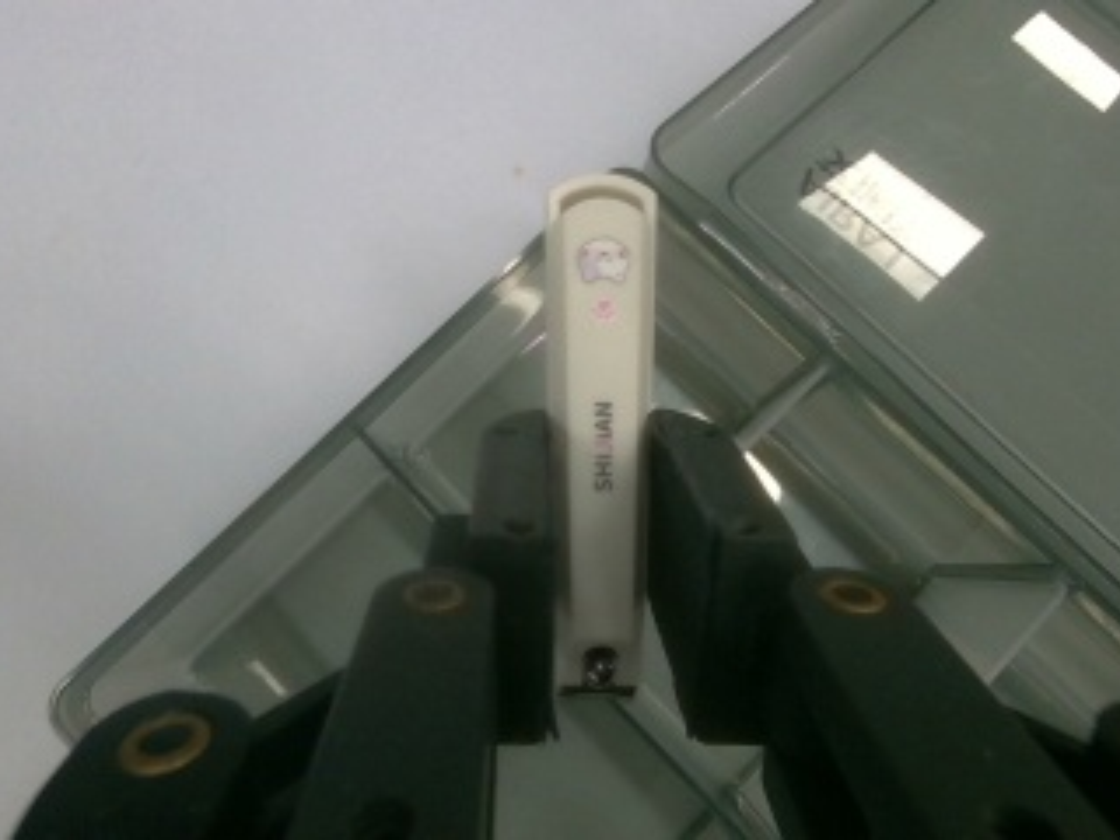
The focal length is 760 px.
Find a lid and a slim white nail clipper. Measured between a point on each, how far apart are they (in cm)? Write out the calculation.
Lid: pixel (1013, 299), depth ≈ 16.5 cm
Slim white nail clipper: pixel (600, 421), depth ≈ 8.8 cm
Difference in the image plane ≈ 10.1 cm
Depth difference = 16.5 - 8.8 = 7.7 cm
Distance = √(difference in the image plane² + depth difference²) = √(10.1² + 7.7²) = 12.7 cm
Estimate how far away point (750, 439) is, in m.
0.163
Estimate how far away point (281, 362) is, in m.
0.172
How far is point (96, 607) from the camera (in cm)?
16.2
